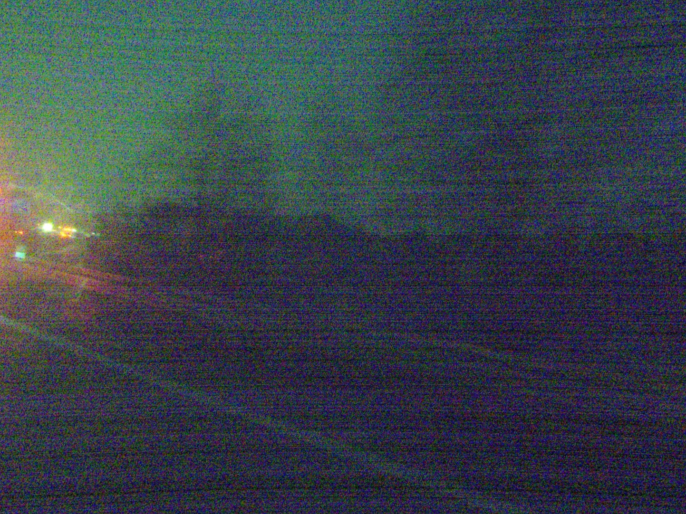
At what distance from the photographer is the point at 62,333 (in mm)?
8452

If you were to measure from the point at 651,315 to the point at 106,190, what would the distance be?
2356 cm

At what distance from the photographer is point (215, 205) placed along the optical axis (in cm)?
1575

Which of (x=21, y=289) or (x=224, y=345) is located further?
(x=21, y=289)

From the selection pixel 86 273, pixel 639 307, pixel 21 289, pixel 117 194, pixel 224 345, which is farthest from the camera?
pixel 117 194

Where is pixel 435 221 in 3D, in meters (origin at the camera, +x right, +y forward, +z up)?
(2.16, 10.98, 0.80)

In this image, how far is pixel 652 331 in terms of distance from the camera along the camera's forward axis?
10.5 m

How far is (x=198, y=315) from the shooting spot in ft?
33.8

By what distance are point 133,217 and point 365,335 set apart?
764 inches

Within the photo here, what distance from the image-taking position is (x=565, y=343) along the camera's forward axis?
37.1 feet

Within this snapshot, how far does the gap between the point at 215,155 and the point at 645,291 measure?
13160 millimetres

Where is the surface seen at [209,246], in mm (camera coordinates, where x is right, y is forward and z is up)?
(-4881, 17341, 368)

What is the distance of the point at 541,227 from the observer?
12.4 metres

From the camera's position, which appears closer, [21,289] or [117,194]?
[21,289]

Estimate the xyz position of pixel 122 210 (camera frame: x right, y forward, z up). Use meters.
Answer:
(-10.89, 23.59, 2.20)

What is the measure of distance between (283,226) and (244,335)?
766 cm

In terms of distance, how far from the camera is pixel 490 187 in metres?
11.3

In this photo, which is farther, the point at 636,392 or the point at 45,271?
the point at 45,271

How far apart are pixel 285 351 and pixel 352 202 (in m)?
7.93

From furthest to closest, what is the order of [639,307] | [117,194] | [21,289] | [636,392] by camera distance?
[117,194], [21,289], [639,307], [636,392]

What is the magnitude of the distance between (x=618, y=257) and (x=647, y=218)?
1.07 m

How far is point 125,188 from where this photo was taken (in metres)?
23.6

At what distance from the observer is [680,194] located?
27.4 ft
